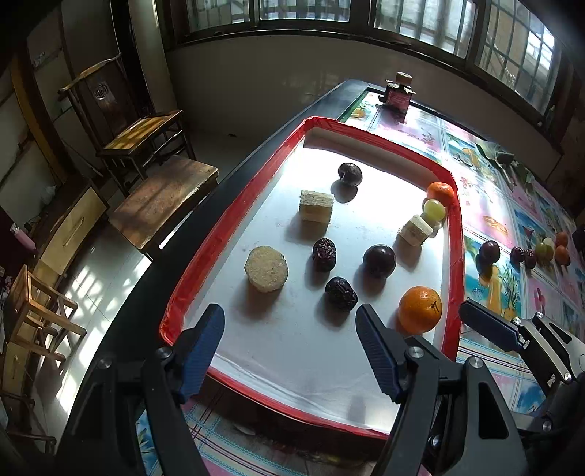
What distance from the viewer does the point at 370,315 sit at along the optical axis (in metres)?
0.10

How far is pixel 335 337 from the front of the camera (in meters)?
0.15

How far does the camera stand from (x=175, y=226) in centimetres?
62.0

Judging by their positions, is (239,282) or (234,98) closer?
(239,282)

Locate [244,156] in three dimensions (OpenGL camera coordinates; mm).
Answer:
(-323, 640, -1478)

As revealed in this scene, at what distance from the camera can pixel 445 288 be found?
0.17m

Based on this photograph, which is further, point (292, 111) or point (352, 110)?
point (292, 111)

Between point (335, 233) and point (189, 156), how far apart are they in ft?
4.53

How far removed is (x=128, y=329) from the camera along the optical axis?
0.508 ft

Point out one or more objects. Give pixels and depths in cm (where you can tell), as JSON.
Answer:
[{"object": "red-rimmed tray", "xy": [190, 278], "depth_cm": 15.0}, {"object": "green grape", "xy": [434, 209], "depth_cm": 20.4}, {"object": "pale layered block", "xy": [316, 207], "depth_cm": 18.6}, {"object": "orange mandarin", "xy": [419, 308], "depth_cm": 13.9}, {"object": "flowered tablecloth", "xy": [490, 205]}, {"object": "pale chunk", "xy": [414, 230], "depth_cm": 18.0}]

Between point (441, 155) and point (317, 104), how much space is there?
244mm

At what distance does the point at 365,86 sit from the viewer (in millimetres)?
446

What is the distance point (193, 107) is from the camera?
4.562 ft

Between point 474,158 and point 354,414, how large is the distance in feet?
1.55

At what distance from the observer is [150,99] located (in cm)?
105.4

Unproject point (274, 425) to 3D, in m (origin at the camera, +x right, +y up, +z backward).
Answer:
(-0.011, -0.124, -0.121)

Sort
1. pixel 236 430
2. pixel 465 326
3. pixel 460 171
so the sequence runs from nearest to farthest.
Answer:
1. pixel 236 430
2. pixel 465 326
3. pixel 460 171

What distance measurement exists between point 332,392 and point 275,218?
0.15m
